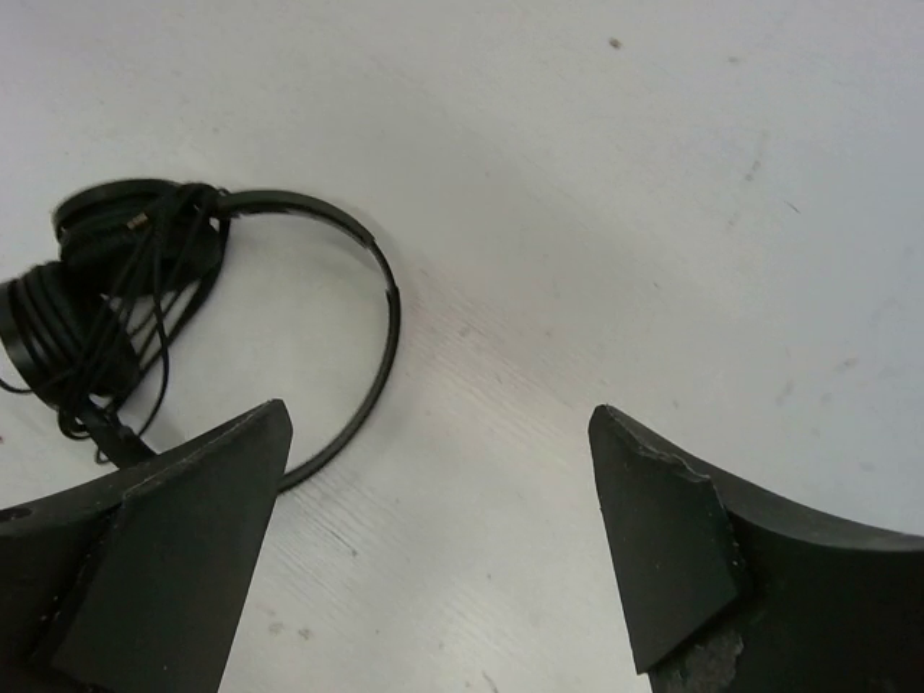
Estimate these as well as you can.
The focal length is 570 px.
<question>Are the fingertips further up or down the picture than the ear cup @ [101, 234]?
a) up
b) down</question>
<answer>b) down</answer>
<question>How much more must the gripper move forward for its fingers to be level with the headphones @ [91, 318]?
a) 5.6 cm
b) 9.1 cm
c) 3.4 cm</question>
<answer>b) 9.1 cm</answer>
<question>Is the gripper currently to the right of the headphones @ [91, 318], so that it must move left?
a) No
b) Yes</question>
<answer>b) Yes</answer>
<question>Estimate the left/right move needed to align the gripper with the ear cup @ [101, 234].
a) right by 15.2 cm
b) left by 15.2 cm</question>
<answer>b) left by 15.2 cm</answer>
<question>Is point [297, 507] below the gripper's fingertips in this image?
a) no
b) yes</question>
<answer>b) yes</answer>
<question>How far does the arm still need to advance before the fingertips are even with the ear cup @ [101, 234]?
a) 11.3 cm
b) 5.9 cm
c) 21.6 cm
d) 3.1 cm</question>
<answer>a) 11.3 cm</answer>
